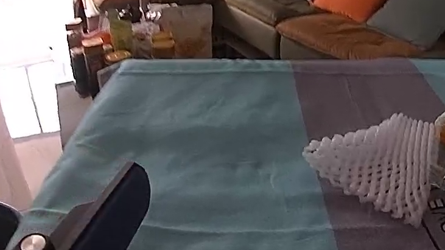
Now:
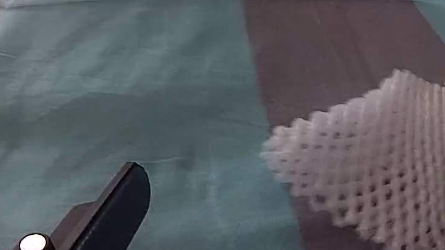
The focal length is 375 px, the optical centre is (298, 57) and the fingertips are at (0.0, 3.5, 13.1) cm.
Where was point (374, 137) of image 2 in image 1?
[373, 148]
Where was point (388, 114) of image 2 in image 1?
[383, 136]
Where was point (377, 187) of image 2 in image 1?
[372, 174]
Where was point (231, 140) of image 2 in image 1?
[286, 153]
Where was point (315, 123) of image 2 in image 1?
[335, 139]
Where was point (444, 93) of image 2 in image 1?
[426, 126]
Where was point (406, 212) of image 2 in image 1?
[390, 188]
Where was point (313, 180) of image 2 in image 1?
[331, 169]
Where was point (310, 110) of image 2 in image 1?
[333, 134]
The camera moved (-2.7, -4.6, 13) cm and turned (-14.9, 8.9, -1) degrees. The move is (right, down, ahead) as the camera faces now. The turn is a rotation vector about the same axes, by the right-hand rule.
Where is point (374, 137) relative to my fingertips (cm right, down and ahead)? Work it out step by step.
Same point in image 1: (373, 148)
Lens distortion: small
Corrected for the turn = (373, 148) rotated by (14.9, -8.9, 1) degrees = (312, 49)
Disparity in y = 49 - 137 = -88 px
Pixels from centre = 49 - 57 = -8 px
Depth = (focal length * move down - pixels from centre * move ahead) / disparity = (375 * (-4.6) - (-8) * 13) / (-88) = (-1725 - (-104)) / (-88) = -1621 / (-88) = 18.4 cm
Right of the camera = (x - centre x) * depth / focal length = (374 - 298) * 18.4 / 375 = 3.7 cm
Down from the camera = (y - centre y) * depth / focal length = (137 - 57) * 18.4 / 375 = 3.9 cm
Offset = (right, down, depth) - fingertips = (3.7, 3.9, 18.4) - (0.0, 3.5, 13.1) = (3.7, 0.4, 5.3) cm
Between the fingers? no
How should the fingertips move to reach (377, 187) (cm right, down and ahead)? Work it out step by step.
Same point in image 1: (372, 174)
Lens distortion: noticeable, but triangulation still works here
Corrected for the turn = (372, 174) rotated by (14.9, -8.9, 1) degrees = (309, 72)
Disparity in y = 72 - 187 = -115 px
Pixels from centre = 72 - 57 = 15 px
Depth = (focal length * move down - pixels from centre * move ahead) / disparity = (375 * (-4.6) - 15 * 13) / (-115) = (-1725 - 195) / (-115) = -1920 / (-115) = 16.7 cm
Right of the camera ≈ 3.7 cm
Down from the camera ≈ 6.1 cm
Offset = (right, down, depth) - fingertips = (3.7, 6.1, 16.7) - (0.0, 3.5, 13.1) = (3.7, 2.6, 3.6) cm
Between the fingers? no
